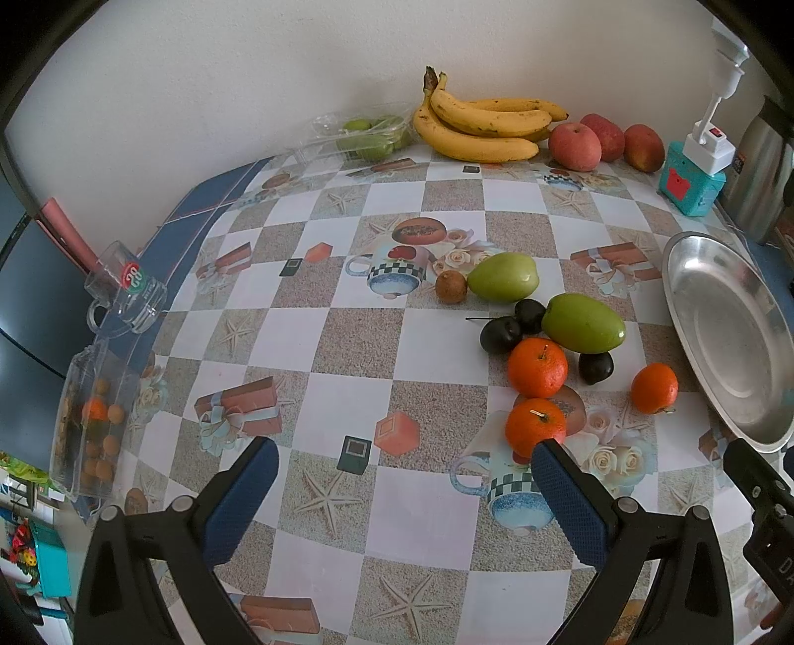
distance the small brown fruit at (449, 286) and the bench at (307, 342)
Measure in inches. 4.9 inches
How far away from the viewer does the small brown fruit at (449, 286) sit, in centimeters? 22.2 centimeters
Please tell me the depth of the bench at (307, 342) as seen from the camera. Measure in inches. 9.6 inches
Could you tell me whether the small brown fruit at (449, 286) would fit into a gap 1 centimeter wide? No
